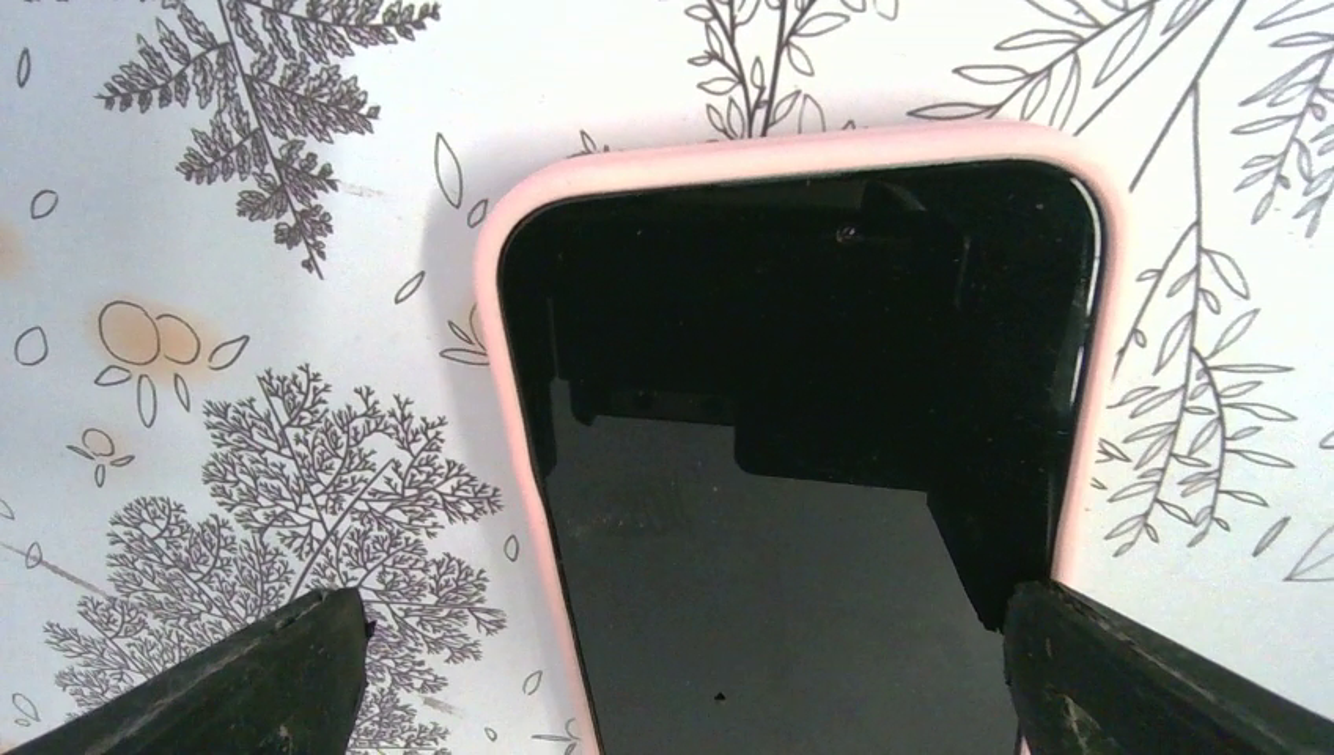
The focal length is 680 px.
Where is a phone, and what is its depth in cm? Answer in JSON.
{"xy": [793, 313], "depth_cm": 8.7}
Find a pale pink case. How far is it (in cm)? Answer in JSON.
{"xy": [988, 140], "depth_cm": 7.6}
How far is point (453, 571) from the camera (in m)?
0.120
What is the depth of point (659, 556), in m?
0.107
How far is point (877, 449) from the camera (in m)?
0.094
